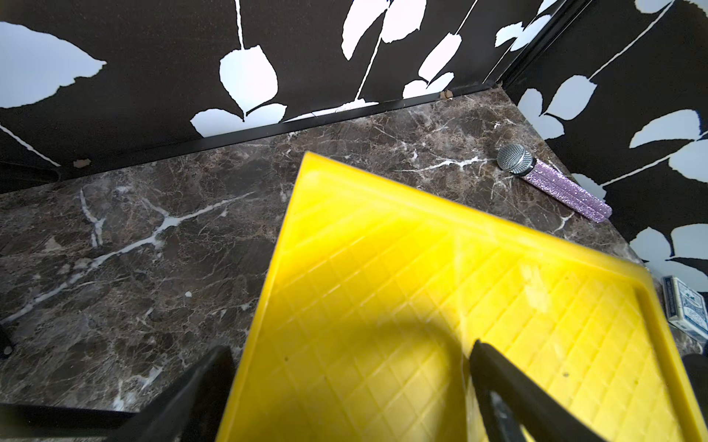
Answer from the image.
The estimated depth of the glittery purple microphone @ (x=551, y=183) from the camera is 0.474 m.
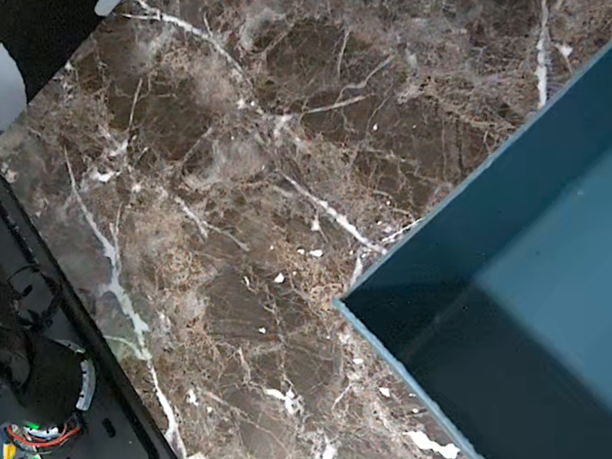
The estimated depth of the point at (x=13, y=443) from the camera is 0.425 m.
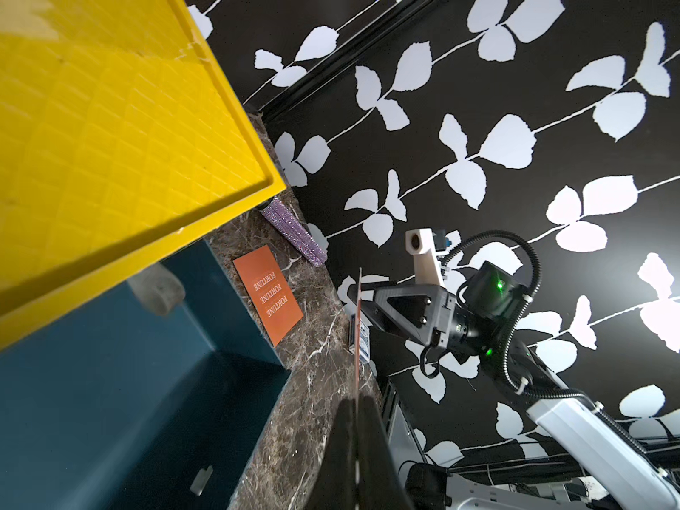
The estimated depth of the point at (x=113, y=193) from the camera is 0.101 m.
